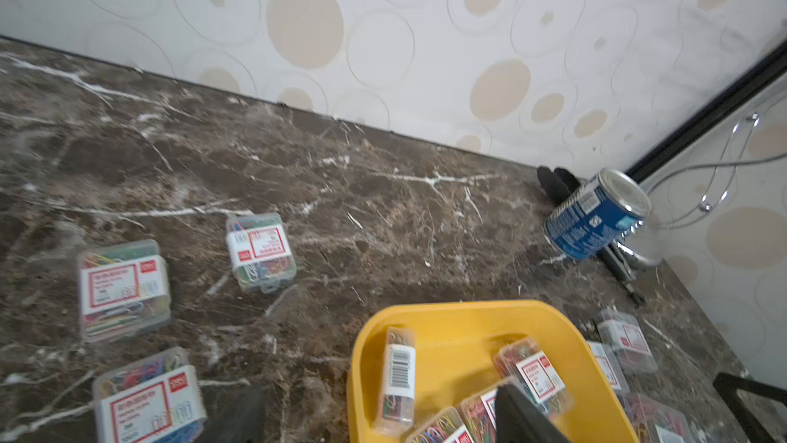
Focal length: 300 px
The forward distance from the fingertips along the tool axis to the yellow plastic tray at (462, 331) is 17 centimetres.
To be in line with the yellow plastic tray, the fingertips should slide 9 centimetres right.
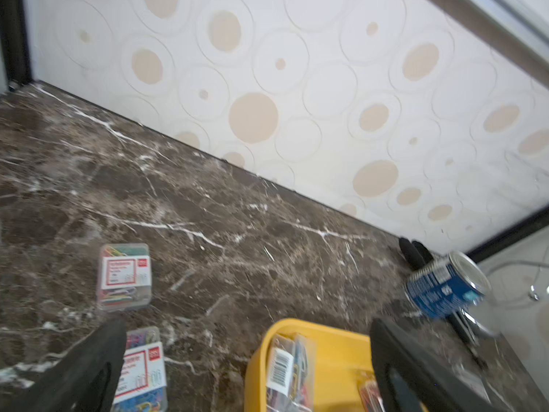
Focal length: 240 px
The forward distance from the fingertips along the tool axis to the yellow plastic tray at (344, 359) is 14 centimetres.
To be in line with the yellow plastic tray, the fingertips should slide 13 centimetres right.
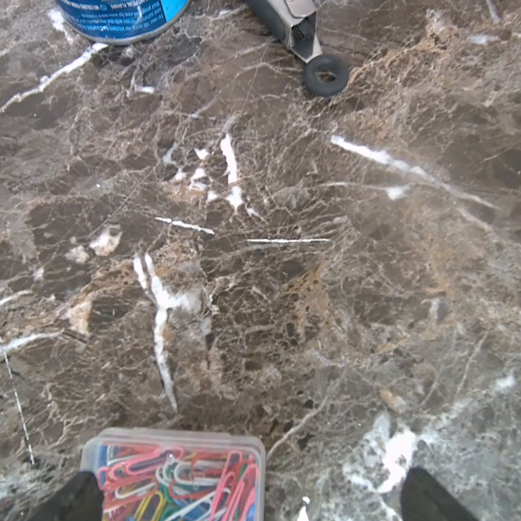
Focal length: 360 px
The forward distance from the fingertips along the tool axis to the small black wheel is 16 centimetres.
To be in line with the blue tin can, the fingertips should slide 7 centimetres left.
